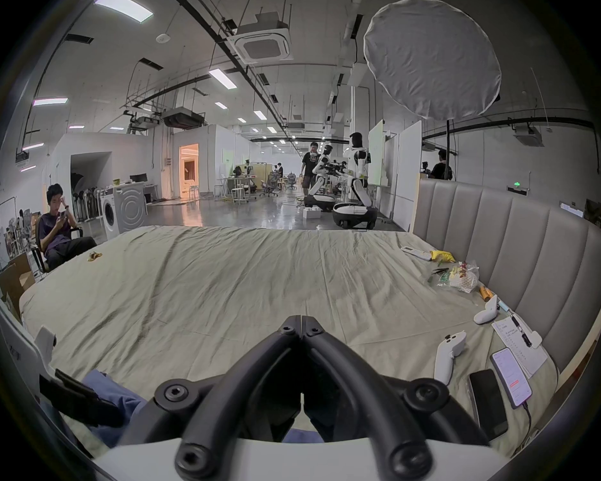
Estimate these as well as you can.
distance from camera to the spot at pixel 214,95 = 5.074 m
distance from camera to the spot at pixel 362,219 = 2.643 m
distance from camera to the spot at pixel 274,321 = 0.364 m
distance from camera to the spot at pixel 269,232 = 0.937 m
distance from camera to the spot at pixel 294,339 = 0.086 m
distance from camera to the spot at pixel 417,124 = 1.870 m
